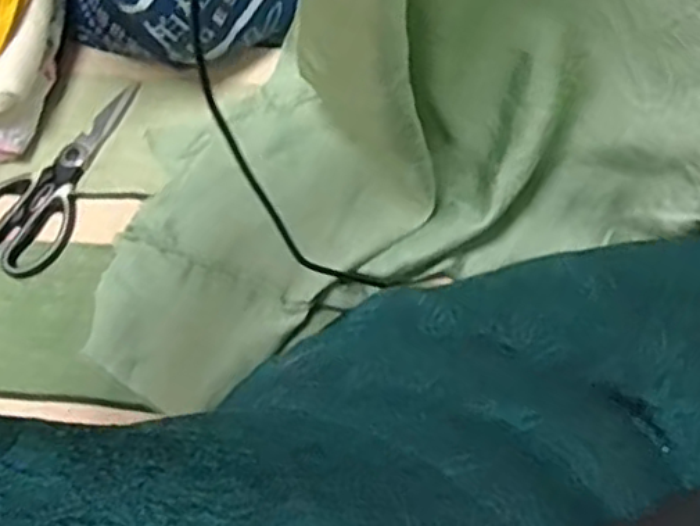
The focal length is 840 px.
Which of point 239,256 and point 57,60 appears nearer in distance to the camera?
point 239,256

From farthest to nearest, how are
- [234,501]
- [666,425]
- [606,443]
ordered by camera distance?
[666,425], [606,443], [234,501]

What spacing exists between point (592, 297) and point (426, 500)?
0.250 m

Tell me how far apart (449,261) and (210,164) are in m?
0.219

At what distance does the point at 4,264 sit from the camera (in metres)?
0.719

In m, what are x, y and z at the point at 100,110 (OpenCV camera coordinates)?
(-0.220, -0.137, 0.764)

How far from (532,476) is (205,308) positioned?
0.377 m

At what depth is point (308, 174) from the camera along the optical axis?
2.291ft

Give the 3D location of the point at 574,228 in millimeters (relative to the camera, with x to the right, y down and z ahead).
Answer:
(187, -29, 681)

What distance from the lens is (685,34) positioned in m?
0.471

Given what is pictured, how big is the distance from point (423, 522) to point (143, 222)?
49.1 cm

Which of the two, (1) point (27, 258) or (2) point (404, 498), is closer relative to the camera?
(2) point (404, 498)

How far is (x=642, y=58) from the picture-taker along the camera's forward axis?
0.527 metres

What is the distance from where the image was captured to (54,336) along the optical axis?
0.695 m

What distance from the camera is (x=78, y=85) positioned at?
2.534ft

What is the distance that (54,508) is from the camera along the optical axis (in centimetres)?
20.8

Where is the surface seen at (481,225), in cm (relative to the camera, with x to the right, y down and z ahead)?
(10.4, -3.0, 64.7)

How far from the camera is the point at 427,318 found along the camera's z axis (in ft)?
1.658

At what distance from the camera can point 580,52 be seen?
585mm

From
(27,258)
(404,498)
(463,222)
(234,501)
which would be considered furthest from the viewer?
(27,258)

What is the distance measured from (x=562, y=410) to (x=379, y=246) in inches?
10.40

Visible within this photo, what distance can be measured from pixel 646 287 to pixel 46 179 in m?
0.503
